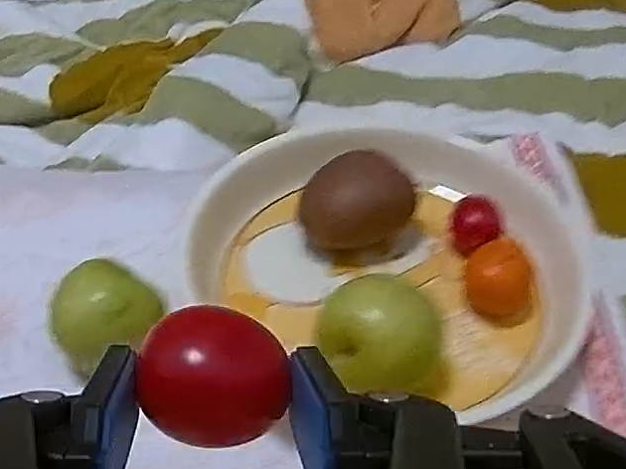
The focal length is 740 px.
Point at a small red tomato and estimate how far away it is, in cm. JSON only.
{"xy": [213, 375], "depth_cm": 13.0}
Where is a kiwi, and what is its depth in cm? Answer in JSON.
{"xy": [356, 199], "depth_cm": 36.4}
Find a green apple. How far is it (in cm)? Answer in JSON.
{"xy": [378, 331], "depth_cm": 28.5}
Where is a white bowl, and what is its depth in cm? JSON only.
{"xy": [561, 262], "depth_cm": 34.0}
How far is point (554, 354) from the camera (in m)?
0.292
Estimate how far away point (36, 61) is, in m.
0.894
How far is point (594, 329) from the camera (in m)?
0.327
